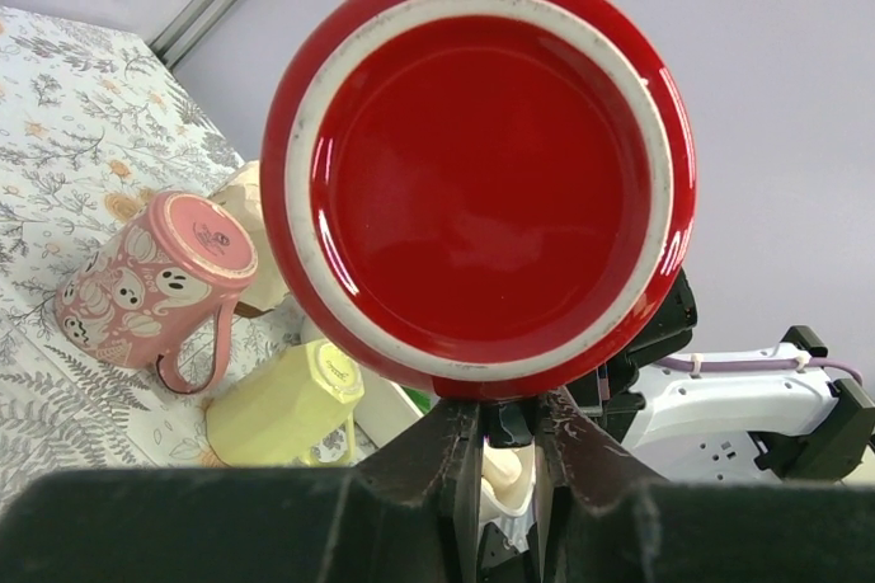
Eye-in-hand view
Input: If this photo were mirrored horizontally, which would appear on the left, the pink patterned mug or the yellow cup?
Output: the yellow cup
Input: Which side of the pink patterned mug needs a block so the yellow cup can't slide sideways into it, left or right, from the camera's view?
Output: right
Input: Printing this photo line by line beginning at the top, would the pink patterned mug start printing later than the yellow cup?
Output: no
